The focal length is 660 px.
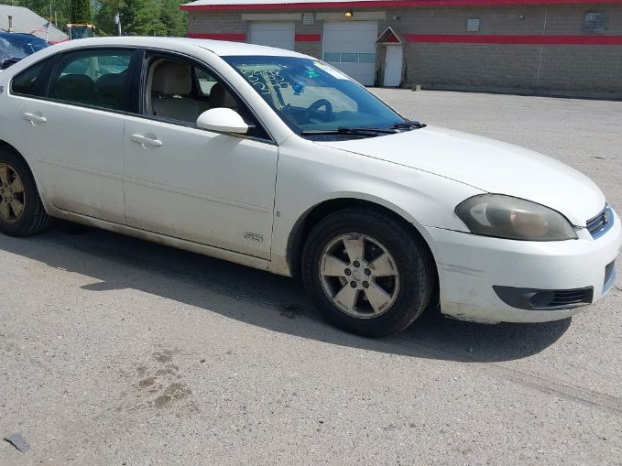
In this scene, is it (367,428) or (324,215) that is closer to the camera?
(367,428)

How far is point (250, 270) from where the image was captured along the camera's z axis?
495cm

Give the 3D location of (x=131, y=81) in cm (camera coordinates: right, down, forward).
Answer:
(-127, -108, 464)

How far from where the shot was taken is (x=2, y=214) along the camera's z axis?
5408 millimetres

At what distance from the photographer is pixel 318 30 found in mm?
35343

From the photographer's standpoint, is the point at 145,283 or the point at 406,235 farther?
the point at 145,283

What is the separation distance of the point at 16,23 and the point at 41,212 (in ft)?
242

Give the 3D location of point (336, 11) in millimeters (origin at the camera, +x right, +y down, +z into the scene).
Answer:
(1345, -11623, 34538)

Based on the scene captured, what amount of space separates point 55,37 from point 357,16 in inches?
1593

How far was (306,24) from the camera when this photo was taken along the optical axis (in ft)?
116

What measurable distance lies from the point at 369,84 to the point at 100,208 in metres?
31.4

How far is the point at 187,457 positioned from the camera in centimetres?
273

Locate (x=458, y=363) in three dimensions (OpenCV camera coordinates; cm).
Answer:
(80, 70, 364)

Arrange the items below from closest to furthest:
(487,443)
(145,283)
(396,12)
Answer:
(487,443) < (145,283) < (396,12)

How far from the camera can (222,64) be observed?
171 inches

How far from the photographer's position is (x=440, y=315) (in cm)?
426

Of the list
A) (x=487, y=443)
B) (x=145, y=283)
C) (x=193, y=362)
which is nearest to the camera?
(x=487, y=443)

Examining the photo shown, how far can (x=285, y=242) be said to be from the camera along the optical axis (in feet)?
13.2

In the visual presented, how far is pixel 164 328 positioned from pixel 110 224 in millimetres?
1237

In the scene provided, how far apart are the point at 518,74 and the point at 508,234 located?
30184 millimetres

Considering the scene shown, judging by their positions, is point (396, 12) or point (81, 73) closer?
point (81, 73)

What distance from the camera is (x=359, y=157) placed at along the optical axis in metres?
3.80

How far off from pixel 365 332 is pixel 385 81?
104 ft
